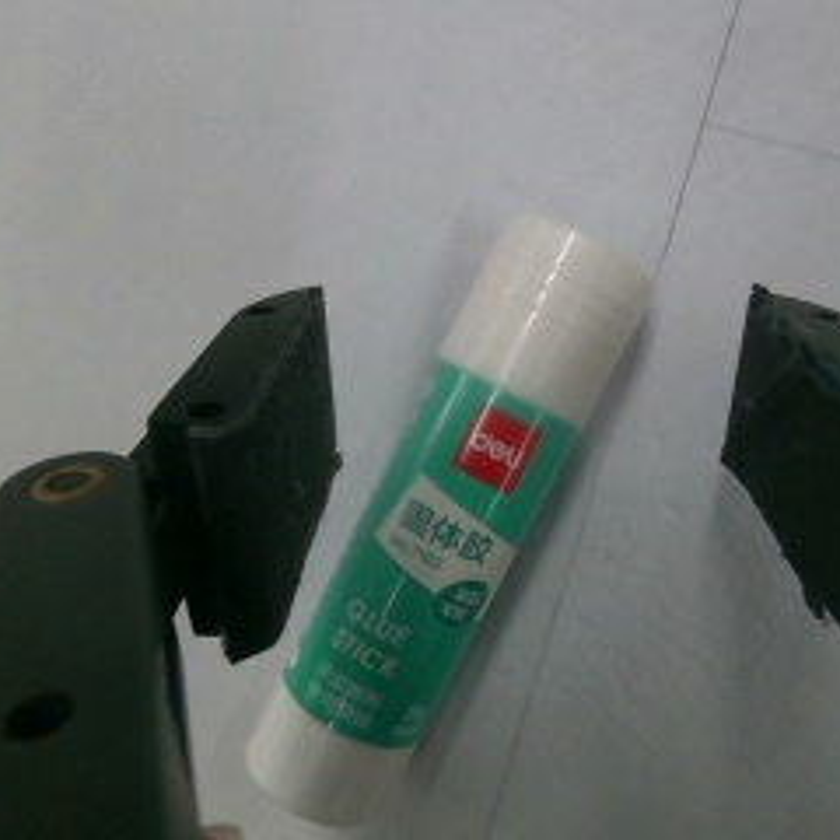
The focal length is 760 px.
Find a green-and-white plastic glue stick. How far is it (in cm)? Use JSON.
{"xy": [449, 526], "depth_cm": 11.0}
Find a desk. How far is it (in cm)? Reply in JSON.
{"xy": [5, 159], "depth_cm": 14.3}
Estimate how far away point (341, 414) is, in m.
0.14
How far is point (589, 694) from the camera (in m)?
0.13
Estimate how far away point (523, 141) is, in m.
0.13
